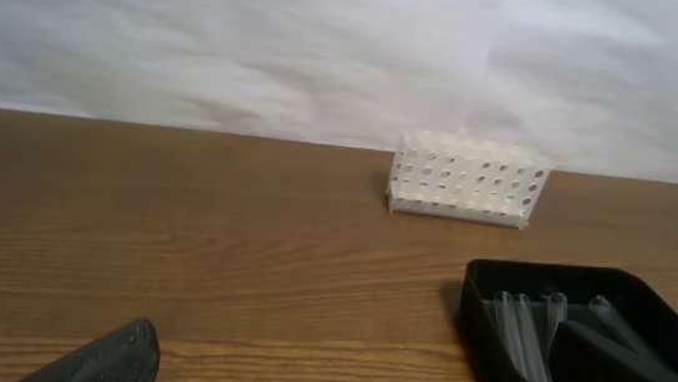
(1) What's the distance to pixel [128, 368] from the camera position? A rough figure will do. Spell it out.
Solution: nine centimetres
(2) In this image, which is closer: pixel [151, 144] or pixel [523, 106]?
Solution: pixel [151, 144]
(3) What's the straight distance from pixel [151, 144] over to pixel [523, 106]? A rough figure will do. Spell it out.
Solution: fifty-seven centimetres
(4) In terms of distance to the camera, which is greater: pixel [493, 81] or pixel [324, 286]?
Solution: pixel [493, 81]
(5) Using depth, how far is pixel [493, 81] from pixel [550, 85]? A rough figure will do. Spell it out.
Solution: ten centimetres
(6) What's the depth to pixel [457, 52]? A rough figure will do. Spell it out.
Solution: fifty-nine centimetres
